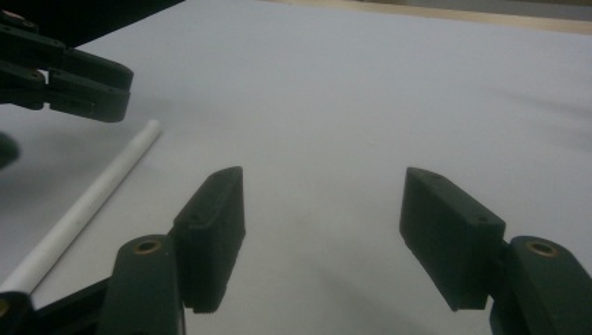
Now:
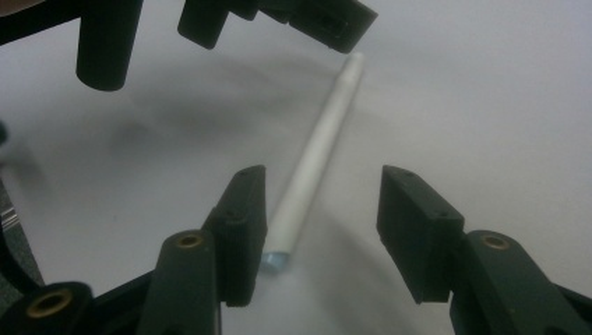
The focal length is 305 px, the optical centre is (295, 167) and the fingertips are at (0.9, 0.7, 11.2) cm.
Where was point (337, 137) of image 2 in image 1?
[111, 192]
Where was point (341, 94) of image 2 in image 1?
[124, 156]
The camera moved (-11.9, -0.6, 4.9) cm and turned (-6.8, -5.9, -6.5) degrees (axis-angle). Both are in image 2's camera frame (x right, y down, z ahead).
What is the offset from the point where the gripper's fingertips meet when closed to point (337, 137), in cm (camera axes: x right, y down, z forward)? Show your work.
In image 1: (111, 192)
Lens distortion: small
With the camera's turn undone = (111, 192) rotated by (6.8, 5.9, 6.5) degrees = (152, 137)
Disparity in x = 152 − 337 = -185 px
Pixels from centre = 152 − 295 = -143 px
Depth = (focal length × move right − pixels from centre × move ahead) / disparity = (305 × (-11.9) − (-143) × 4.9) / (-185) = (-3629.5 − (-700.7)) / (-185) = -2928.8 / (-185) = 15.8 cm
Right of the camera = (x − centre x) × depth / focal length = (337 − 295) × 15.8 / 305 = 2.2 cm
Down from the camera = (y − centre y) × depth / focal length = (137 − 167) × 15.8 / 305 = -1.6 cm
Offset = (right, down, depth) − fingertips = (2.2, -1.6, 15.8) − (0.9, 0.7, 11.2) = (1.3, -2.3, 4.6) cm
Between the fingers? no
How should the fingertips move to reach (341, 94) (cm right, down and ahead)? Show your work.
In image 1: (124, 156)
Lens distortion: small
With the camera's turn undone = (124, 156) rotated by (6.8, 5.9, 6.5) degrees = (165, 104)
Disparity in x = 165 − 341 = -176 px
Pixels from centre = 165 − 295 = -130 px
Depth = (focal length × move right − pixels from centre × move ahead) / disparity = (305 × (-11.9) − (-130) × 4.9) / (-176) = (-3629.5 − (-637)) / (-176) = -2992.5 / (-176) = 17.0 cm
Right of the camera = (x − centre x) × depth / focal length = (341 − 295) × 17.0 / 305 = 2.6 cm
Down from the camera = (y − centre y) × depth / focal length = (94 − 167) × 17.0 / 305 = -4.1 cm
Offset = (right, down, depth) − fingertips = (2.6, -4.1, 17.0) − (0.9, 0.7, 11.2) = (1.7, -4.8, 5.8) cm
Between the fingers? no
